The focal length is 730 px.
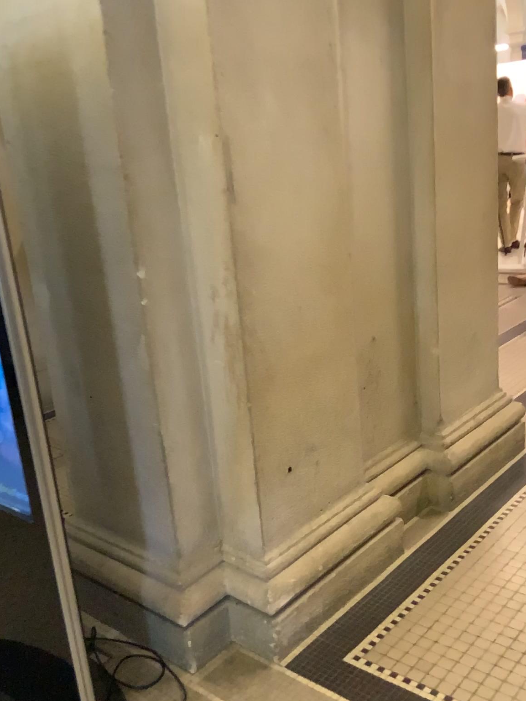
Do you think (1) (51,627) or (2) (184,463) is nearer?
(2) (184,463)

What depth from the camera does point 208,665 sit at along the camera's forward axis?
6.87 ft

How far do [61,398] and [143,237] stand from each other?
678 mm

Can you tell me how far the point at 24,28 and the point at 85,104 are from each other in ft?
1.02

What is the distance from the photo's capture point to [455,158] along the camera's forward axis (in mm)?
2775

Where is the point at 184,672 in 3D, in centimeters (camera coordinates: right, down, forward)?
(-23, 93, 207)

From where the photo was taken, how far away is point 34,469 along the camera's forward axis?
1.58 m

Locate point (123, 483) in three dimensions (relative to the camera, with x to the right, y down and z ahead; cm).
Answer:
(-42, 41, 219)

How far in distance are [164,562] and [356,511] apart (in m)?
0.68

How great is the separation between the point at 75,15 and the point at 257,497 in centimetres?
137

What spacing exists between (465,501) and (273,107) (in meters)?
1.72

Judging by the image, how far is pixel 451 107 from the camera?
8.96 ft

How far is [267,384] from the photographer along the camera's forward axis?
207 centimetres

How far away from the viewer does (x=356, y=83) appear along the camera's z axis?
2.38 meters

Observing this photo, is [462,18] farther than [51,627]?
Yes

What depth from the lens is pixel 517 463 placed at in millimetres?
3186

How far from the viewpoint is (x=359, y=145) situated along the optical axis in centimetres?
244

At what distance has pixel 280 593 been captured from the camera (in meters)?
2.10

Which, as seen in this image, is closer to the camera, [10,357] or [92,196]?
[10,357]

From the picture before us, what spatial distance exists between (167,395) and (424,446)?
1260 mm

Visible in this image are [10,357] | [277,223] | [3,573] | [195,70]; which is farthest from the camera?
[3,573]

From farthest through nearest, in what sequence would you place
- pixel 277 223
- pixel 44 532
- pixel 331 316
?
pixel 331 316, pixel 277 223, pixel 44 532

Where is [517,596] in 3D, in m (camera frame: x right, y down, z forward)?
(0.79, 0.77, 2.28)
